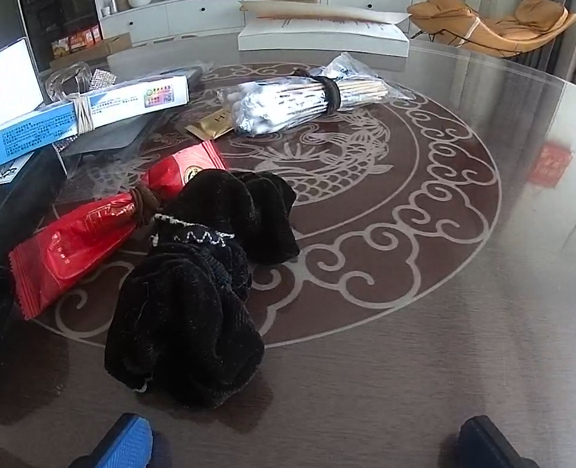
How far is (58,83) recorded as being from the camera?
9.33 inches

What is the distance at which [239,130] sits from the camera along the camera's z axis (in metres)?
0.230

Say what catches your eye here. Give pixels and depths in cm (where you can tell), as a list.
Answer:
- band [145,203]
- flat white box [320,33]: 40.1 cm
- gold sachet [214,122]: 25.0 cm
- dark patterned glass table [504,320]
- long black box [0,208]: 15.5 cm
- blue-and-white box [38,128]: 18.4 cm

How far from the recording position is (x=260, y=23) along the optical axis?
1.477 ft

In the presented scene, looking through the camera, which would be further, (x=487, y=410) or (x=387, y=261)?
(x=387, y=261)

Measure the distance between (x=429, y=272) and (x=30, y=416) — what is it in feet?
0.598

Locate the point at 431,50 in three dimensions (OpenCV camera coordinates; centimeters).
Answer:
(19.4, -27.1, 44.6)

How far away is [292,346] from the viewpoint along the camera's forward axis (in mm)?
129

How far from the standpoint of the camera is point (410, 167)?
213 millimetres

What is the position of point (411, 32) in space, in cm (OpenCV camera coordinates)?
(88.3, -157.4, 235.4)

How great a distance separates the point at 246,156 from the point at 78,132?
0.370 feet

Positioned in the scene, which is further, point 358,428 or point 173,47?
point 173,47

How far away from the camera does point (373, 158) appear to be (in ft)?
0.722

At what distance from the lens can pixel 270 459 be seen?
3.88 inches

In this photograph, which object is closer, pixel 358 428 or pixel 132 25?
pixel 358 428

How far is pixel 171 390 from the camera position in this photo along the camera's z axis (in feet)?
0.359

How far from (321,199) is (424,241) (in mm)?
57

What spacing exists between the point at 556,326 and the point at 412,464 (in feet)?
0.315
